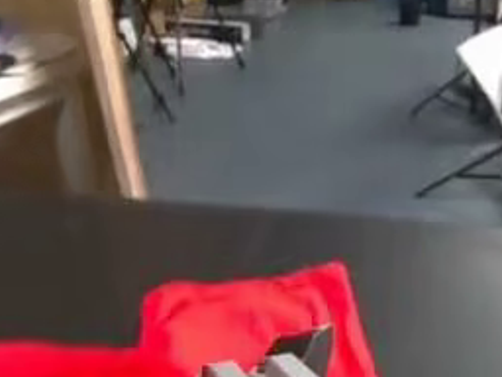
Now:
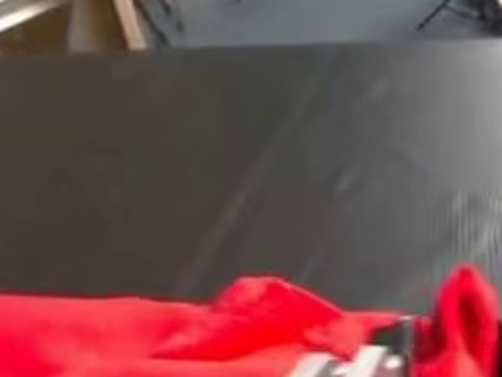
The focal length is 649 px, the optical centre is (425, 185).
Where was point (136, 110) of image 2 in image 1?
[79, 277]
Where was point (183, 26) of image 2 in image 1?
[184, 90]
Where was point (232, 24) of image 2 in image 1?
[233, 92]
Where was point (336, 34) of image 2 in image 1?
[330, 112]
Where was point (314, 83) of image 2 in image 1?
[243, 261]
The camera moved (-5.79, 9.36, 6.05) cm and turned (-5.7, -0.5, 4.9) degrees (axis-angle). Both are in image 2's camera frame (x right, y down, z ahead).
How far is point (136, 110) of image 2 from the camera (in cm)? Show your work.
Same point in image 1: (79, 277)
Lens distortion: small
Corrected for the turn = (79, 277) rotated by (5.7, 0.5, -4.9) degrees = (96, 240)
Parallax in y = 240 - 110 = 130 px
Pixels from centre = 240 - 185 = 55 px
Depth = (focal length * move down - pixels from centre * move ahead) / parallax = (649 * 9.36 - 55 * 6.05) / 130 = (6074.64 - 332.75) / 130 = 5741.89 / 130 = 44.2 cm
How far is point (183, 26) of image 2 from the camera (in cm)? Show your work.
Same point in image 1: (184, 90)
Lens distortion: small
Corrected for the turn = (184, 90) rotated by (5.7, 0.5, -4.9) degrees = (176, 45)
Parallax in y = 45 - 26 = 19 px
Pixels from centre = 45 - 185 = -140 px
Depth = (focal length * move down - pixels from centre * move ahead) / parallax = (649 * 9.36 - (-140) * 6.05) / 19 = (6074.64 - (-847)) / 19 = 6921.64 / 19 = 364.3 cm
